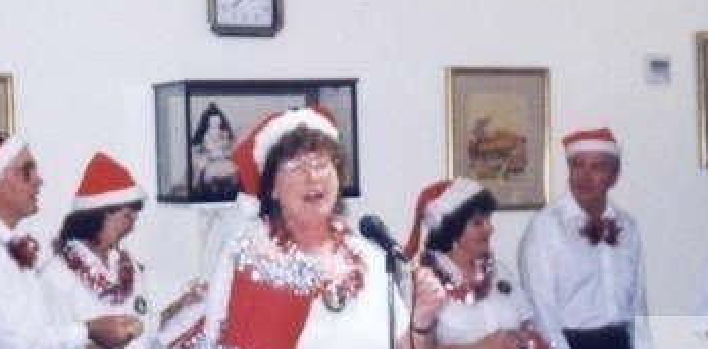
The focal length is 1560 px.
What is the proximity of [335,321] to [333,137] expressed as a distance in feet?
1.39

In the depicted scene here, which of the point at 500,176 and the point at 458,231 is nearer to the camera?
the point at 458,231

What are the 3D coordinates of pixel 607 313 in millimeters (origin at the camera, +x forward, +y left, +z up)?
(5041, -796, -440)

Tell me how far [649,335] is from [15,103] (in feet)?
7.27

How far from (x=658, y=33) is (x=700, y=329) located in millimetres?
1119

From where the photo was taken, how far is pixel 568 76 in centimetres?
583

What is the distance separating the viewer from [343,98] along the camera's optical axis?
525cm

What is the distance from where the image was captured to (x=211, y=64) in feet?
17.2

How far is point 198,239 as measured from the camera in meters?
5.18

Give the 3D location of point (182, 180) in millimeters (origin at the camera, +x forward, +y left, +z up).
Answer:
(4991, 548, -19)

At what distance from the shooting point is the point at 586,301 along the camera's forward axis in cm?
502

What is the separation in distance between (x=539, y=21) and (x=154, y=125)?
152 centimetres

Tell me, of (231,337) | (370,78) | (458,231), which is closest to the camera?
(231,337)

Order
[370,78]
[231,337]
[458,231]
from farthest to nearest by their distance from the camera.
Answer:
[370,78]
[458,231]
[231,337]

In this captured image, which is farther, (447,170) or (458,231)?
(447,170)

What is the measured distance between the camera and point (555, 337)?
4.92 m

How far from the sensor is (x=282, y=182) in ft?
10.6

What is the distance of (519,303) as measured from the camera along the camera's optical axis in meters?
4.77

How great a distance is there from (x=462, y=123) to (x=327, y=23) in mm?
620

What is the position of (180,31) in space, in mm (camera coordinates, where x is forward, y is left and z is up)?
(5196, 576, 476)

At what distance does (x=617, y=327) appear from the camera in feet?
16.6

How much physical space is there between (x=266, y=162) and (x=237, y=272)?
0.80ft

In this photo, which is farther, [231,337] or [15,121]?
[15,121]
